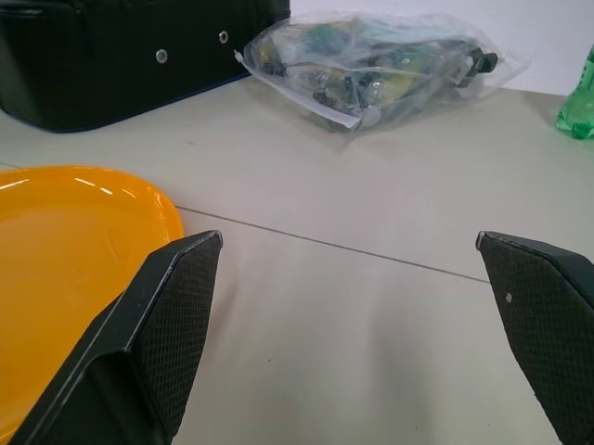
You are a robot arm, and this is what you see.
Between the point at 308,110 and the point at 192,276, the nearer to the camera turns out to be the point at 192,276.
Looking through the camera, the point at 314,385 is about 16 cm away.
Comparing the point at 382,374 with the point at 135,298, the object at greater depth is the point at 382,374.
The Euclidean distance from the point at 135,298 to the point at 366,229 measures 20 cm.
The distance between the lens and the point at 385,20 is 44 cm.
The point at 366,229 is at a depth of 25 cm.
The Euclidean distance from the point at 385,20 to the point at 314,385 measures 43 cm.
